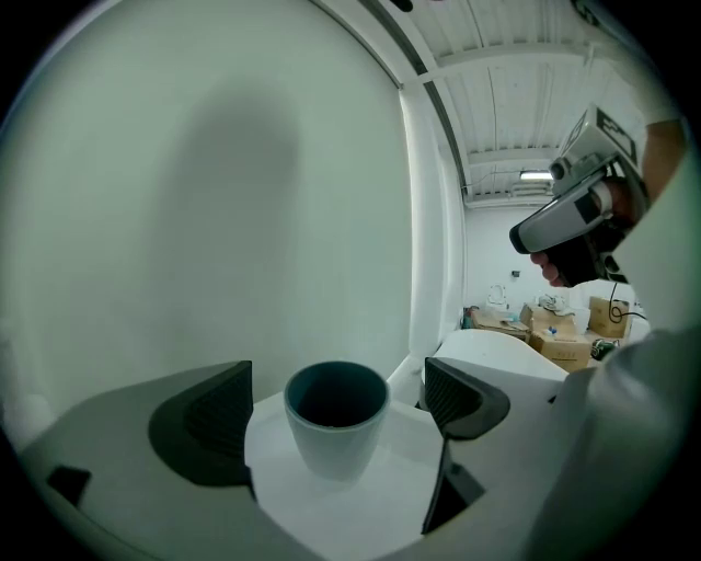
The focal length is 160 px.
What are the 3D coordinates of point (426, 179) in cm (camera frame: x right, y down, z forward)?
(45.7, -61.1, 85.2)

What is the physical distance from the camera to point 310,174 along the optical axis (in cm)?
35.1

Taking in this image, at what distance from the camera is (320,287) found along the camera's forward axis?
0.394m

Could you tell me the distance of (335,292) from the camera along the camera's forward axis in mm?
436

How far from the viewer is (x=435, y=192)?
836mm

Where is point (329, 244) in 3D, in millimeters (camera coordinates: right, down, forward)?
(-55, -90, 410)

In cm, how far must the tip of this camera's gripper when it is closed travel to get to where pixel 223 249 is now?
26.6

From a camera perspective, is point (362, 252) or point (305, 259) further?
point (362, 252)

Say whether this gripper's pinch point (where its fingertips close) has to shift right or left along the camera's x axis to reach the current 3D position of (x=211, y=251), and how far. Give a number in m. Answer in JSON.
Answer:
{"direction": "left", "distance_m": 0.226}

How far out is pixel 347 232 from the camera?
0.464 meters

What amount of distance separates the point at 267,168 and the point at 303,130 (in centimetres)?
16.6

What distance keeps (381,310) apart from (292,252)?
1.438 ft

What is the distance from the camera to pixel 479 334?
1020 millimetres

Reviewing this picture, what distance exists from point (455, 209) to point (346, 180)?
1714 millimetres

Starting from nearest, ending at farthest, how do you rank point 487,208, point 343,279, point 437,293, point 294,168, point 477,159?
point 294,168
point 343,279
point 437,293
point 477,159
point 487,208

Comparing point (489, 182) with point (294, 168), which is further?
point (489, 182)

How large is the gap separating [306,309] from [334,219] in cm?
24.2

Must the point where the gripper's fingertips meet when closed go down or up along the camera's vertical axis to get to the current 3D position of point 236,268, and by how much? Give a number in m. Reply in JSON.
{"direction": "up", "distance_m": 0.073}

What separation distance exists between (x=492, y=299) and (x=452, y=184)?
8.094 ft

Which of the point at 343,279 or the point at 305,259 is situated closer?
the point at 305,259

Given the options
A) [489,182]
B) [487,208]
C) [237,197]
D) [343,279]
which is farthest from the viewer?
[487,208]

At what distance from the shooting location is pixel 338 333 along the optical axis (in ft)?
1.475

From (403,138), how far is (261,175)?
3.376ft

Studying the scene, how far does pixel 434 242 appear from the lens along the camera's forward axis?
864 mm

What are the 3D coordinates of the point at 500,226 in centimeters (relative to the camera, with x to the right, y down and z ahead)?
(312.2, -113.6, 266.6)

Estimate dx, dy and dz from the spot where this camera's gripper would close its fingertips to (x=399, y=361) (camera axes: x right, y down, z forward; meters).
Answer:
(0.261, 0.395, 0.733)

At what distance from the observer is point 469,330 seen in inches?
43.65
